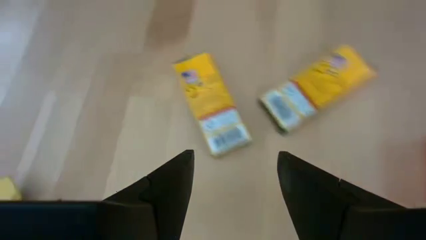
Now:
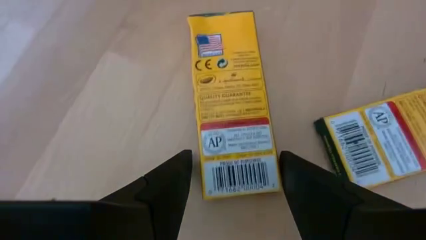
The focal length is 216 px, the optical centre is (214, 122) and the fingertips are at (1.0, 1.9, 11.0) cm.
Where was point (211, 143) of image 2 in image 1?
[207, 126]
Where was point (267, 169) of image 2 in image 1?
[241, 131]
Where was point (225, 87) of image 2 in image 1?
[206, 96]
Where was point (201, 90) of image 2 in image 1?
[192, 101]
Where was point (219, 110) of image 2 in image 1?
[206, 108]
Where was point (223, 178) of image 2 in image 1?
[219, 141]
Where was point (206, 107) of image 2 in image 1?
[198, 108]
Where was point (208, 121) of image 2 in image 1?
[201, 115]
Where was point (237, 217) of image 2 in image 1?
[233, 164]
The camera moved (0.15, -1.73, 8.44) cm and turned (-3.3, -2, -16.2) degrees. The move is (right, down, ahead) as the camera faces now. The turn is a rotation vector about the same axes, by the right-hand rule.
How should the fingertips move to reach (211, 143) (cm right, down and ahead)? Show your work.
In image 1: (207, 126)
Lens distortion: small
Without the rotation = (207, 126) rotated by (3.3, 2, 16.2) degrees = (215, 113)
Parallax in y = 113 − 143 = -30 px
Pixels from centre = 113 − 122 = -9 px
Depth = (focal length × move down − pixels from centre × move ahead) / parallax = (216 × (-1.73) − (-9) × 8.44) / (-30) = (-373.68 − (-75.96)) / (-30) = -297.72 / (-30) = 9.9 cm
Right of the camera = (x − centre x) × depth / focal length = (211 − 214) × 9.9 / 216 = -0.1 cm
Down from the camera = (y − centre y) × depth / focal length = (143 − 122) × 9.9 / 216 = 1.0 cm
From the fingertips = (right, down, depth) − fingertips = (-0.1, 1.0, 9.9) − (1.0, 1.9, 11.0) = (-1.1, -0.9, -1.1) cm
Is that point where the fingertips would close? maybe
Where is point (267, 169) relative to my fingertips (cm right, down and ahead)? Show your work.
In image 1: (241, 131)
Lens distortion: small
Without the rotation = (241, 131) rotated by (3.3, 2, 16.2) degrees = (247, 127)
Parallax in y = 127 − 169 = -42 px
Pixels from centre = 127 − 122 = 5 px
Depth = (focal length × move down − pixels from centre × move ahead) / parallax = (216 × (-1.73) − 5 × 8.44) / (-42) = (-373.68 − 42.2) / (-42) = -415.88 / (-42) = 9.9 cm
Right of the camera = (x − centre x) × depth / focal length = (267 − 214) × 9.9 / 216 = 2.4 cm
Down from the camera = (y − centre y) × depth / focal length = (169 − 122) × 9.9 / 216 = 2.2 cm
From the fingertips = (right, down, depth) − fingertips = (2.4, 2.2, 9.9) − (1.0, 1.9, 11.0) = (1.4, 0.3, -1.1) cm
Is that point where the fingertips would close? yes
